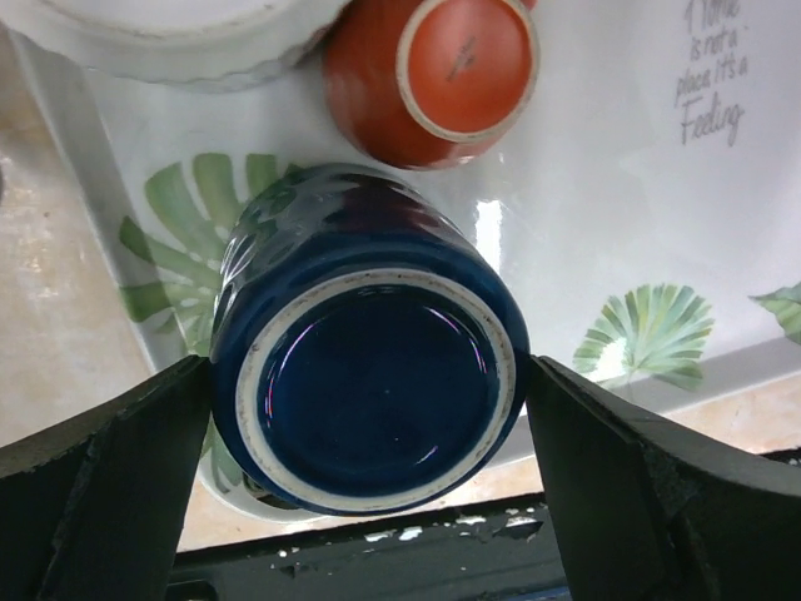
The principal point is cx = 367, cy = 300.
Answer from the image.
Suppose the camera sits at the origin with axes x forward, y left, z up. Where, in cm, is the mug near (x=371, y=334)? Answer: [12.4, -0.1, -0.8]
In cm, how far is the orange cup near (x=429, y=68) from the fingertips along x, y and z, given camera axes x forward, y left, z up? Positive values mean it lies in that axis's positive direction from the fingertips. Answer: [-1.4, -1.6, 7.8]
